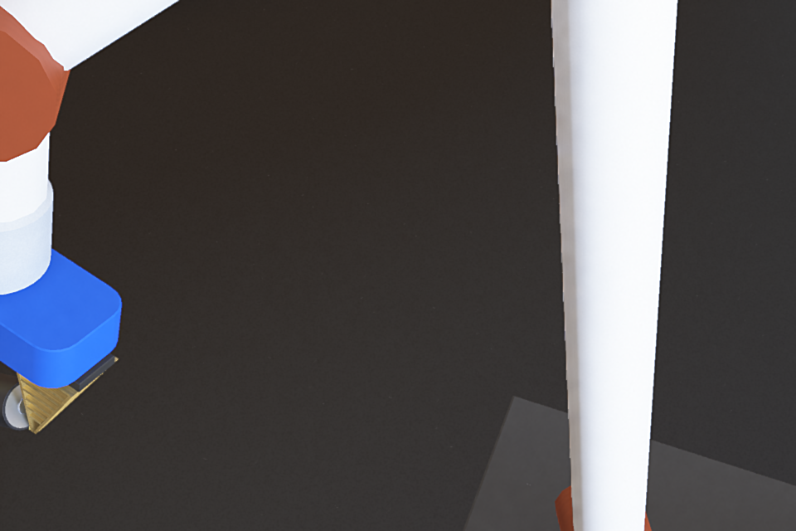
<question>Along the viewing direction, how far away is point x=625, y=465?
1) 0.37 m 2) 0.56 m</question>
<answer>2</answer>
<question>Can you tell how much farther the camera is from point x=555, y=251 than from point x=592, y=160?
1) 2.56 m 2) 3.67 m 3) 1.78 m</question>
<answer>3</answer>
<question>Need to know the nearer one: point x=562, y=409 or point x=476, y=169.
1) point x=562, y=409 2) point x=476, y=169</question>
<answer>1</answer>
